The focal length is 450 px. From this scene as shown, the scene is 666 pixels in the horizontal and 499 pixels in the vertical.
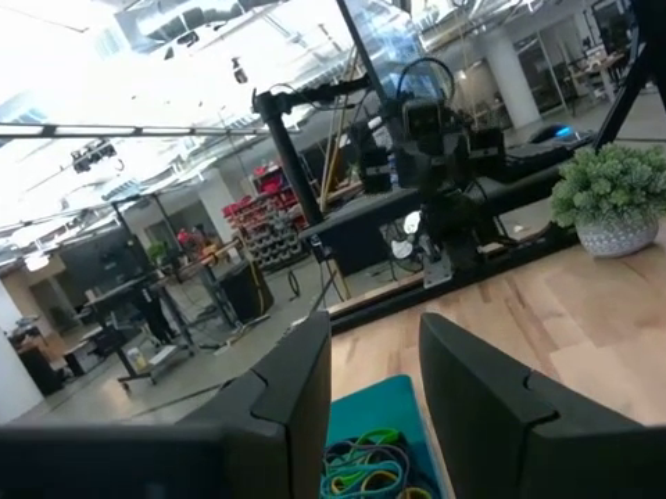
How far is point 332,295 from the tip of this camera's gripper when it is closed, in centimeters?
64.0

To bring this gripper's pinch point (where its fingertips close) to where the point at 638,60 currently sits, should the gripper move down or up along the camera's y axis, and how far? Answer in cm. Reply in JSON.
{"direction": "up", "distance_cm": 26.6}

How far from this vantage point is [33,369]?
4.059 metres

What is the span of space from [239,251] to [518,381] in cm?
387.1

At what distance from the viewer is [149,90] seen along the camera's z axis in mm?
4112

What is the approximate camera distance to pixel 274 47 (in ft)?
13.353

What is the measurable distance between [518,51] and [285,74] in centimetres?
202.6

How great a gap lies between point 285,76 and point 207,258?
180.3 centimetres

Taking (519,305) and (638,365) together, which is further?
(519,305)

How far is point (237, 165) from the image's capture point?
441.8 cm

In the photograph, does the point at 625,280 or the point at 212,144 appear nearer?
the point at 625,280

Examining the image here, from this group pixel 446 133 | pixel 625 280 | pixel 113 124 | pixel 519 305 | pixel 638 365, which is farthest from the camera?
pixel 113 124

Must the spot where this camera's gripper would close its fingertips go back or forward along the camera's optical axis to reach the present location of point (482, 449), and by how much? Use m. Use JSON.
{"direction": "back", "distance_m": 0.038}

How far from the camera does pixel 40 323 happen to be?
4.193m

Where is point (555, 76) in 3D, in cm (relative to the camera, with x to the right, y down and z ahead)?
(187.3, -145.3, 375.6)

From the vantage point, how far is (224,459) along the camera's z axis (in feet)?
0.115

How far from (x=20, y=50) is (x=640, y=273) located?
4024mm

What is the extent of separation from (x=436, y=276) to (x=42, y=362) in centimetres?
460.1

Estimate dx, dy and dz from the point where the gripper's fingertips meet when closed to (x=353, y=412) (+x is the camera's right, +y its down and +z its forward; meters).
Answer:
(0.006, 0.117, 0.268)

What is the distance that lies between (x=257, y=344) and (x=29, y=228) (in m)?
2.667

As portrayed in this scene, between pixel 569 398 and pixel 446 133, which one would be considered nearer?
pixel 569 398

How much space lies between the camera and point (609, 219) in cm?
44.7

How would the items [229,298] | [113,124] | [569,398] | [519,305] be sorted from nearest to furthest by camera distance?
[569,398] → [519,305] → [229,298] → [113,124]

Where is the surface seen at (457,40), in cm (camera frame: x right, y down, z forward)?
(103.7, -174.4, 374.5)

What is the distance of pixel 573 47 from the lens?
3693 mm

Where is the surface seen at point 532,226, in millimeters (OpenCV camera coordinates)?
(269, -31, 604)

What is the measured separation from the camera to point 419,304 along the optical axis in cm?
57.3
